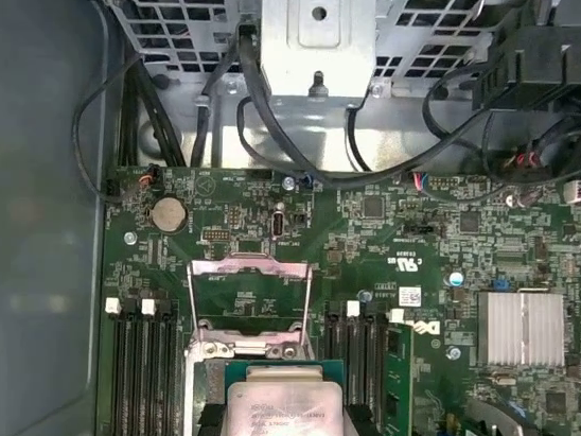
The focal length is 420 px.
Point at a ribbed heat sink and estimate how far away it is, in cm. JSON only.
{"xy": [526, 329], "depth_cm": 23.6}
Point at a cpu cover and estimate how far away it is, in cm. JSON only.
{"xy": [248, 284], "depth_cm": 25.1}
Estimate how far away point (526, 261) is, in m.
0.250
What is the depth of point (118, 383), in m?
0.245
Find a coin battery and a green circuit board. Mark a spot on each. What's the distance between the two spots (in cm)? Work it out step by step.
Coin battery: at (169, 213), depth ≈ 24.8 cm
Green circuit board: at (436, 255), depth ≈ 25.1 cm
Difference across the image ≈ 16.1 cm
Depth difference = 25.1 - 24.8 = 0.3 cm
Distance = √(difference across the image² + depth difference²) = √(16.1² + 0.3²) = 16.1 cm
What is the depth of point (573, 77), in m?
0.180
